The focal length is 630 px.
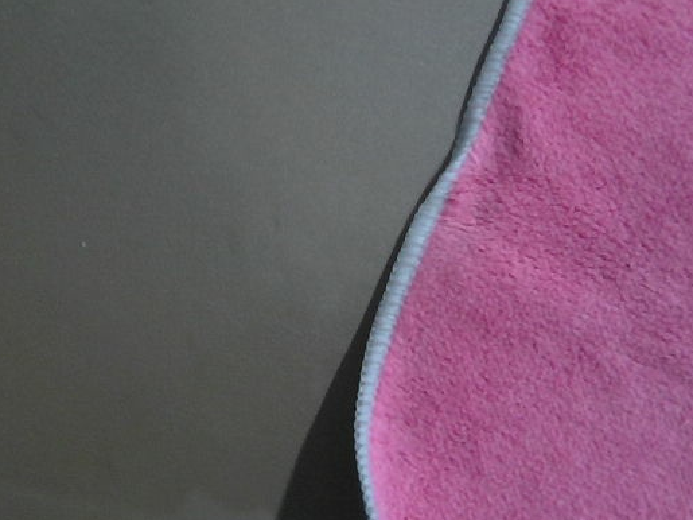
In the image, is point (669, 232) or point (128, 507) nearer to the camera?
point (128, 507)

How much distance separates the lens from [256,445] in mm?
175

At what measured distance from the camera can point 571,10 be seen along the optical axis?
0.193 meters

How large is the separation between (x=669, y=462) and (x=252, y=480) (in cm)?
12.5

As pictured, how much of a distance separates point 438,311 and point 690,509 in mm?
99

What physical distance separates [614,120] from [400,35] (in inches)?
2.78

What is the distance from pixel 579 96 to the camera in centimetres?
19.2

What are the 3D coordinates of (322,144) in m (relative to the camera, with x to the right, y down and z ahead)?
(-0.007, -0.034, 0.182)

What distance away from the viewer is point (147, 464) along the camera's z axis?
0.171m

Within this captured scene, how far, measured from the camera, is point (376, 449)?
177 mm

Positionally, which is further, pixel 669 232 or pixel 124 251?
pixel 669 232

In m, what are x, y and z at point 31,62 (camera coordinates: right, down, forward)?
(-0.087, -0.054, 0.170)

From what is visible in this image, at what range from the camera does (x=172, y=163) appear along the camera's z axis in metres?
0.175

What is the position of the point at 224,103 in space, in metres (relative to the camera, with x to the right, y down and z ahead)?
(-0.035, -0.045, 0.178)

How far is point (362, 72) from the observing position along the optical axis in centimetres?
18.4

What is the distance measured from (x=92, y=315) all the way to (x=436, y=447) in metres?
0.103

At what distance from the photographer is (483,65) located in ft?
0.622

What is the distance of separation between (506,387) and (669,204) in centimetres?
7.6

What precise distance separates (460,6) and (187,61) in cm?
8.4

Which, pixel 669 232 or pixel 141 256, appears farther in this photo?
pixel 669 232

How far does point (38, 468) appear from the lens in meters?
0.167
